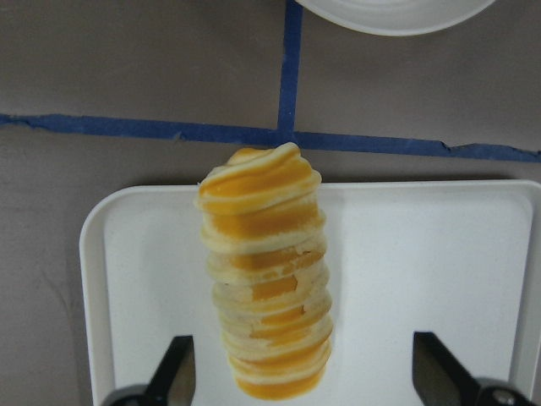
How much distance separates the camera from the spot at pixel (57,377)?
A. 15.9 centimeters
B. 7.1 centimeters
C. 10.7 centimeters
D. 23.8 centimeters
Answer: D
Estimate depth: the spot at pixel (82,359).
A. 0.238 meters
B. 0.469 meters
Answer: A
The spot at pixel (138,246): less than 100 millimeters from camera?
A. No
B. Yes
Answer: A
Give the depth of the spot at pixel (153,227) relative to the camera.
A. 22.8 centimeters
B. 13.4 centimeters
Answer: A
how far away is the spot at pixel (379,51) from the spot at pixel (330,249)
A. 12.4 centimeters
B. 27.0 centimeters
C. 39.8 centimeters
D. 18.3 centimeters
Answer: A
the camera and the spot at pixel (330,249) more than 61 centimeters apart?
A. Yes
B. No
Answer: B
